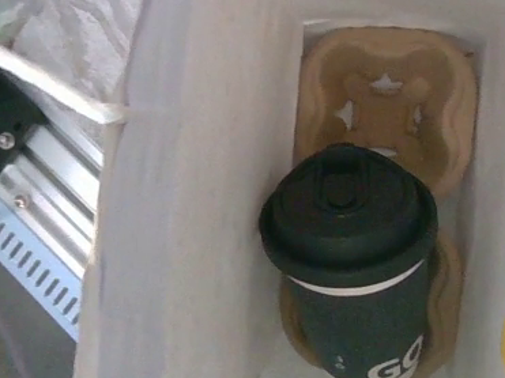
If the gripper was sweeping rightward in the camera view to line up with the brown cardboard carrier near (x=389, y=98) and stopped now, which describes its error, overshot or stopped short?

stopped short

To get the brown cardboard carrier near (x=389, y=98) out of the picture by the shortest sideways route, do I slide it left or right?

right

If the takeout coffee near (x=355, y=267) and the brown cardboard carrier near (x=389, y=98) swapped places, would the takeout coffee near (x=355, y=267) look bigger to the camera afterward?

no

